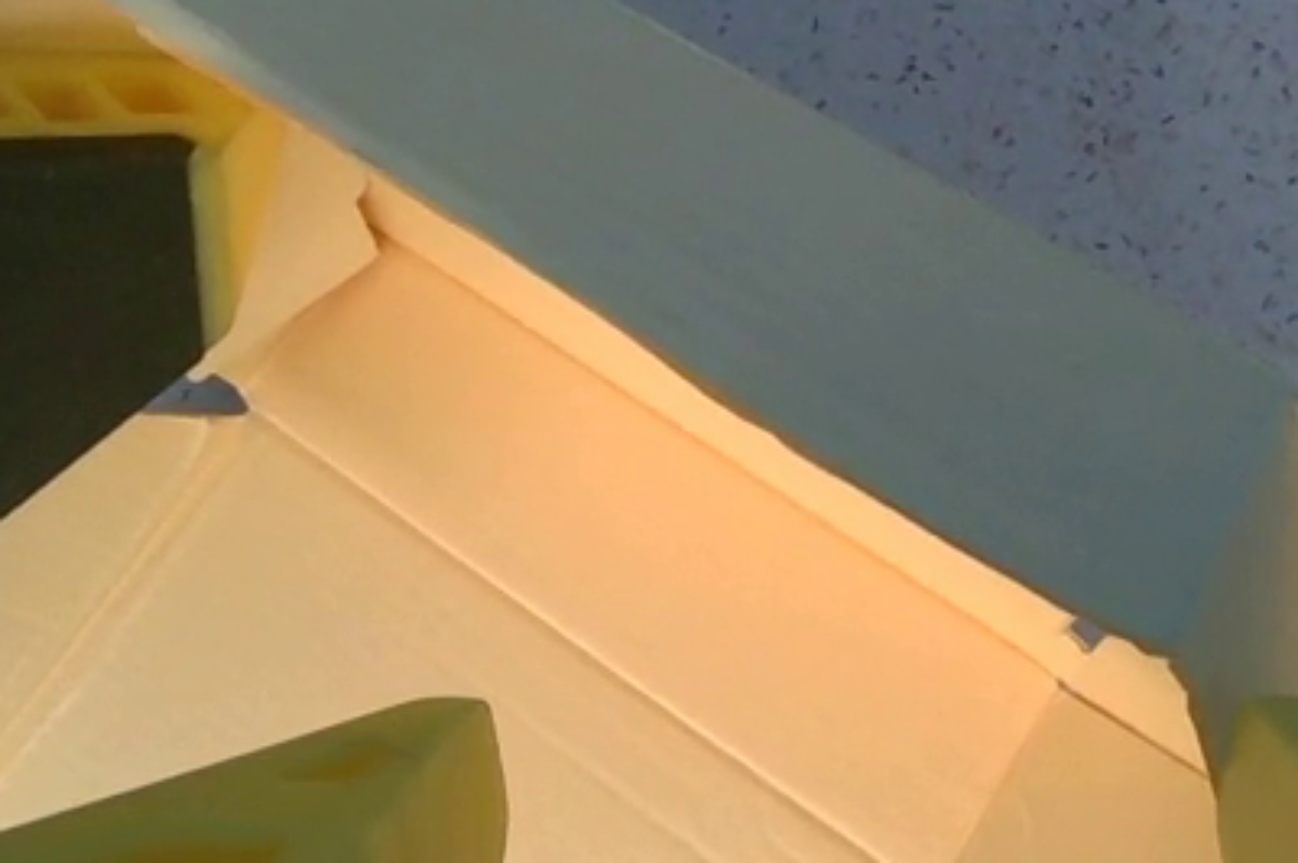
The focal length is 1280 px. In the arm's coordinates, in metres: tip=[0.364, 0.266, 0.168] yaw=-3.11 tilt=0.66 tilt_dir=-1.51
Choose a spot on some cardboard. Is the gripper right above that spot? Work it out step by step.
Cardboard: pixel (832, 527)
Where the gripper would land: (876, 638)
Gap right in the picture: about -0.007 m
Gap up in the picture: about 0.019 m
Picture right, in the arm's axes = (cos(yaw), sin(yaw)) = (cos(-3.11), sin(-3.11)) = (-1.000, -0.032)
Picture up, in the arm's axes = (-sin(yaw), cos(yaw)) = (0.032, -1.000)
Move = gap right * picture right + gap up * picture up = -0.007 * (-1.000, -0.032) + 0.019 * (0.032, -1.000) = (0.008, -0.019) m
Target = tip + move = (0.364, 0.266) + (0.008, -0.019) = (0.372, 0.247) m
Distance to move = sqrt(0.008^2 + (-0.019)^2) = 0.021 m
Lined up (within 0.02 m)? 0.021 >= 0.02, so no
